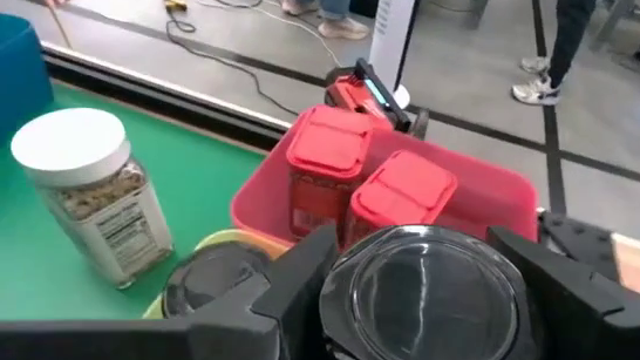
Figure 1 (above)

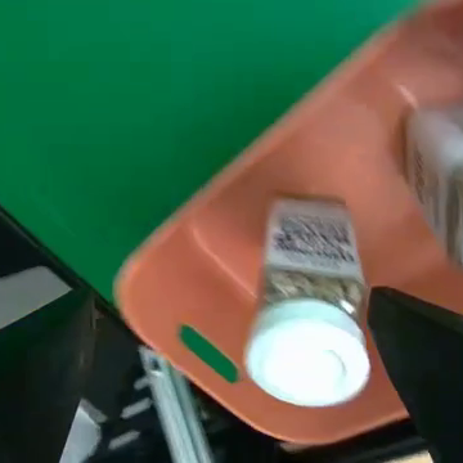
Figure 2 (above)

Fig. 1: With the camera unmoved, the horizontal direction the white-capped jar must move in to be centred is right.
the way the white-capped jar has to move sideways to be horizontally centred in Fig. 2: left.
